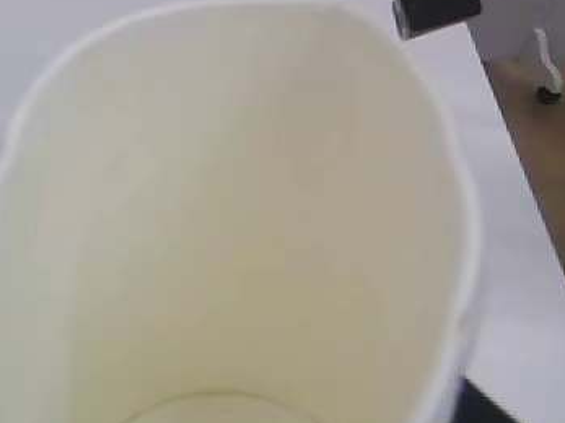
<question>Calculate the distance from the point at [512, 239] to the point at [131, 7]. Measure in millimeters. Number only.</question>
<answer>235</answer>
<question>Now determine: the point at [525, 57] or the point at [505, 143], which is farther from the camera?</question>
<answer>point at [525, 57]</answer>
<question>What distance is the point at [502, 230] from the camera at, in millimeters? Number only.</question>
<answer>347</answer>
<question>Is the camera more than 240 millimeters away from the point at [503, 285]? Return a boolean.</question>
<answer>True</answer>
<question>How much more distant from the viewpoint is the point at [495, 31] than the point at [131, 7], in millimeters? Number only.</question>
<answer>1780</answer>
